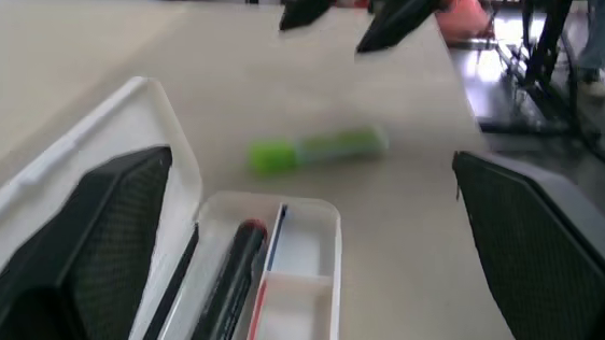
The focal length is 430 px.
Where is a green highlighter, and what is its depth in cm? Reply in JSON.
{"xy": [271, 157], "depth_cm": 31.4}
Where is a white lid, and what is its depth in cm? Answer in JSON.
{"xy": [136, 119], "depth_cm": 23.4}
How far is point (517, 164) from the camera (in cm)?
8.3
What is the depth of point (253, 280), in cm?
23.0
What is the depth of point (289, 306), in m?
0.21
